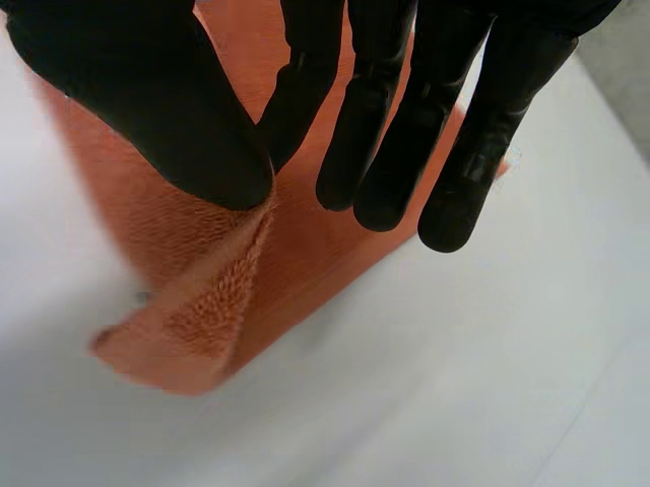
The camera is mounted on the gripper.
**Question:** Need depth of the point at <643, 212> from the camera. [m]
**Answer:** 0.498 m

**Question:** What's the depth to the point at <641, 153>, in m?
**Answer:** 0.553 m

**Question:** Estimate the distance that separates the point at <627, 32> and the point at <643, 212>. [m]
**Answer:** 0.250 m

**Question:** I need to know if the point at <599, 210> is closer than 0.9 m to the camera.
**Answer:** Yep

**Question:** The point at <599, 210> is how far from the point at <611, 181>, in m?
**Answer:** 0.068 m

